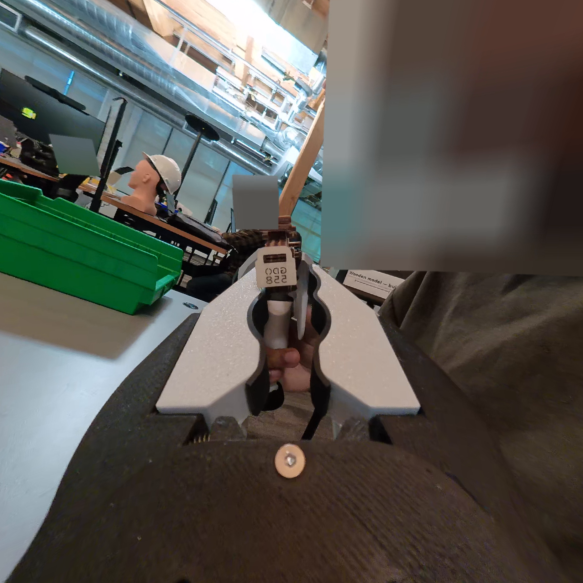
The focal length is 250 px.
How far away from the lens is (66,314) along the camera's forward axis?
31.7 cm

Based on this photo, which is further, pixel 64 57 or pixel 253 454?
pixel 64 57

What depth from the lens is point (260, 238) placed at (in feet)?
6.85

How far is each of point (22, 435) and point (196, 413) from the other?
0.19 m

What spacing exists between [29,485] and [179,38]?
17.909 ft

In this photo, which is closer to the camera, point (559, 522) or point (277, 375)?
point (559, 522)

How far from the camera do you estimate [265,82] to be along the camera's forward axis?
138.05 inches

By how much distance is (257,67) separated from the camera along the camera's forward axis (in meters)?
3.32

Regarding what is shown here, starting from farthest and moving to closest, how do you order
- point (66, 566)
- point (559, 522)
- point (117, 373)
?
point (117, 373) > point (559, 522) > point (66, 566)

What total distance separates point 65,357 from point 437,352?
1.187ft

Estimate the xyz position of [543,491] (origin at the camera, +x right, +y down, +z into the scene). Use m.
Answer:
(0.130, 0.103, 0.130)

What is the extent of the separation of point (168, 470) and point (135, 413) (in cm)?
2.0

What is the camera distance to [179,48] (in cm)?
379.8

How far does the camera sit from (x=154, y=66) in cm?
407.1

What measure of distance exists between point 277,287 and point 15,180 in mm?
3532

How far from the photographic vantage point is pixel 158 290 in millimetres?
408

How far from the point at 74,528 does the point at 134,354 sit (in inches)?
11.80

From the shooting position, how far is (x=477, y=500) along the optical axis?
0.159ft

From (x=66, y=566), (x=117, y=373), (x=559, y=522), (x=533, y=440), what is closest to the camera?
(x=66, y=566)

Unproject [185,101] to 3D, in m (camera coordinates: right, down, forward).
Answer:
(-1.899, -3.401, 4.491)

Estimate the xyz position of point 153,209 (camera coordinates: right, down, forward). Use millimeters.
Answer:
(-883, -527, 1619)

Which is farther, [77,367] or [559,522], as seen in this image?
[77,367]

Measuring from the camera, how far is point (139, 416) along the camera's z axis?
0.06 metres
